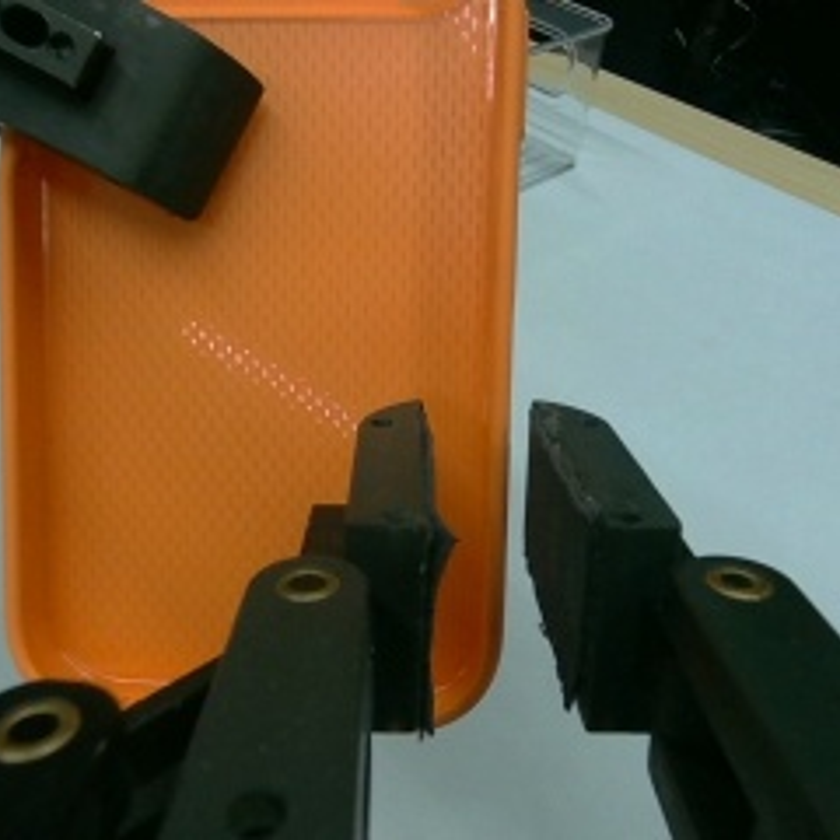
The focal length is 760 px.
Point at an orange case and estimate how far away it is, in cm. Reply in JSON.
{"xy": [218, 334], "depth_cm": 11.1}
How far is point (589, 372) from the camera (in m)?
0.296
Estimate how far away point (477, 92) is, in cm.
9.9
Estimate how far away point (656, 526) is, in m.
0.072
